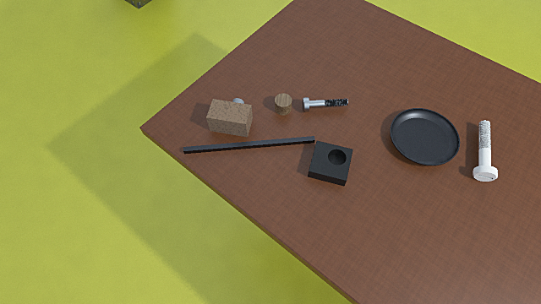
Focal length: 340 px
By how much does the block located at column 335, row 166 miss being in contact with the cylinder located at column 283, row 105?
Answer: around 9.6 centimeters
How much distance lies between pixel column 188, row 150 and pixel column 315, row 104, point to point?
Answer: around 27.3 centimeters
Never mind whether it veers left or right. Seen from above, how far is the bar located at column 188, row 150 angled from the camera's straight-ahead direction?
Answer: around 86 deg
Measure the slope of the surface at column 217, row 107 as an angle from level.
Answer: around 0 deg
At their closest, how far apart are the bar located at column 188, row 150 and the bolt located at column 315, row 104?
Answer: around 6.0 centimeters
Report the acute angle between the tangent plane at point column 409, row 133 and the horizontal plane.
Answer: around 0 deg
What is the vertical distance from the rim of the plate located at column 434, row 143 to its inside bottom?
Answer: around 1.4 centimeters
